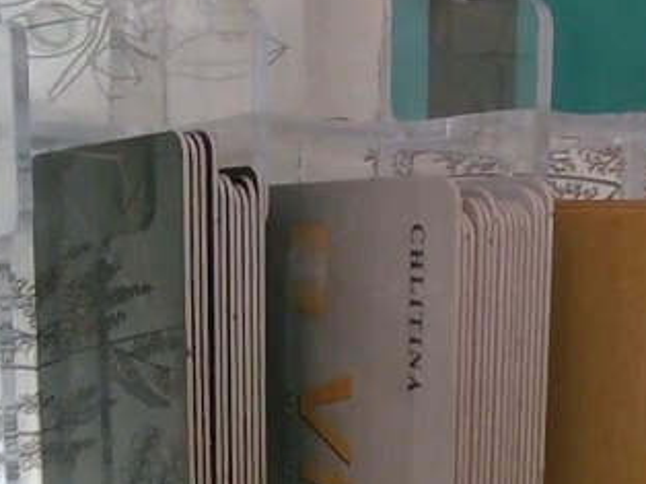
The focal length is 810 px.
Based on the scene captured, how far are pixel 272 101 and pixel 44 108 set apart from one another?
39mm

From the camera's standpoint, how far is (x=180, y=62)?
14.7 centimetres

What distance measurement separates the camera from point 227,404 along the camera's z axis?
0.305 ft

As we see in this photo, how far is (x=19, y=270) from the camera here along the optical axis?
13.8cm

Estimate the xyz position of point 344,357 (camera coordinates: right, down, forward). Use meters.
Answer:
(0.003, 0.013, 0.093)

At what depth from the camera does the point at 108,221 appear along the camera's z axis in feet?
0.360

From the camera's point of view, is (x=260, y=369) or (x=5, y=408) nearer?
(x=260, y=369)

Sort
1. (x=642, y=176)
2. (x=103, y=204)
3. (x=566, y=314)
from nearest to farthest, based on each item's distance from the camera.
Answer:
(x=566, y=314) < (x=103, y=204) < (x=642, y=176)

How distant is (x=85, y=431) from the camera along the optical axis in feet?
0.395

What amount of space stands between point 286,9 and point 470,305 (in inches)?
3.58

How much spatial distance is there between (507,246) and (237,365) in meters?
0.034

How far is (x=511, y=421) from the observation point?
8.2 centimetres

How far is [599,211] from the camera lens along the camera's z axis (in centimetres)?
8.7

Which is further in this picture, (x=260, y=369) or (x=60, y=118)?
(x=60, y=118)

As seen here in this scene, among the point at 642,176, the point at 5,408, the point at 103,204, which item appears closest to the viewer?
the point at 103,204

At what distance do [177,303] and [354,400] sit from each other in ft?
0.074

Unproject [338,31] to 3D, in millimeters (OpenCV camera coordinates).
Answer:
(3, -39, 157)

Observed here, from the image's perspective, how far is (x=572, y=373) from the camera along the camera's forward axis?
8.8 centimetres

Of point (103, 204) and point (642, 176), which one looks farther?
point (642, 176)

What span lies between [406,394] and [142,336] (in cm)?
3.5

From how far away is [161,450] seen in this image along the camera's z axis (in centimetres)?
9.7

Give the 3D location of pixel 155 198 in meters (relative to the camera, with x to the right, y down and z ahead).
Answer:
(-0.019, -0.005, 0.097)

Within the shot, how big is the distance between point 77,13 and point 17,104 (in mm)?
18
